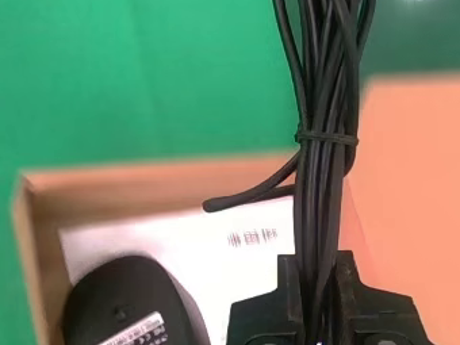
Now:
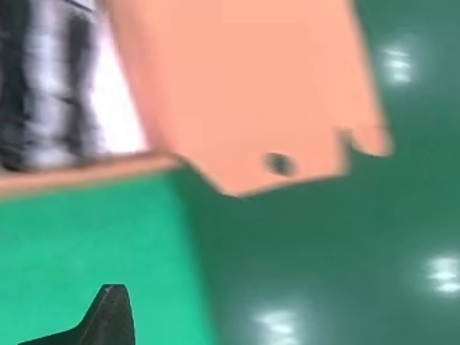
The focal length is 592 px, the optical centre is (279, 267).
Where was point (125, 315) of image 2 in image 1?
on the gripper
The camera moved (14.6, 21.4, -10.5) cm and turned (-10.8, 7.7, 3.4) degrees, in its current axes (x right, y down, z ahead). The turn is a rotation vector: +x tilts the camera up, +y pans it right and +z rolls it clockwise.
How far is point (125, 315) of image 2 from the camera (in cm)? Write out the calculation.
Match in image 1: it moves with the camera, so can't triangulate
Depth ≈ 14.1 cm
